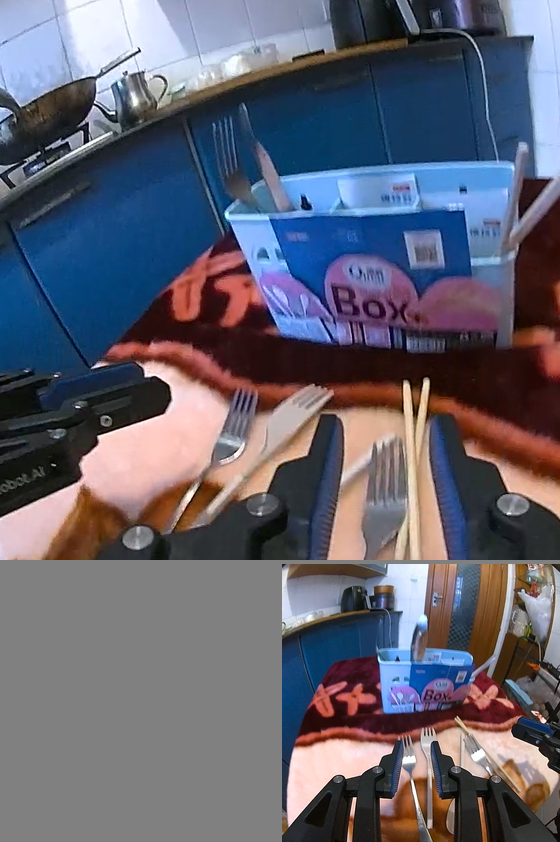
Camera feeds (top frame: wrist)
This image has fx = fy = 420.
depth to the fork at (x=386, y=488): 185 mm
extra depth of the kettle at (x=137, y=92) over the spot at (x=474, y=397): 827 mm
further back: the spot at (x=261, y=546) or the spot at (x=167, y=435): The spot at (x=167, y=435)
the spot at (x=507, y=27) distance to camera: 1193 mm
